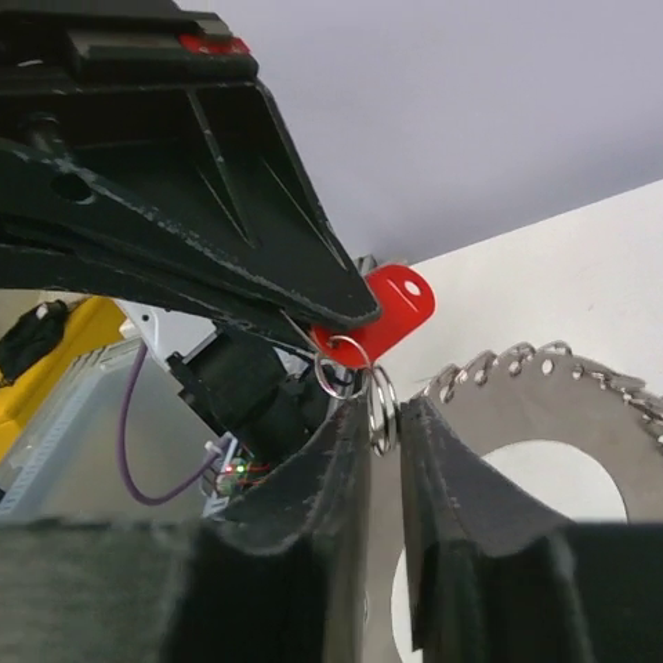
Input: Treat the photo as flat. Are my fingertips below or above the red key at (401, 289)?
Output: Below.
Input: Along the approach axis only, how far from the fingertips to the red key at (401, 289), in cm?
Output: 5.0 cm.
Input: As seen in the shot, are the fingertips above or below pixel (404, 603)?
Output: Above.
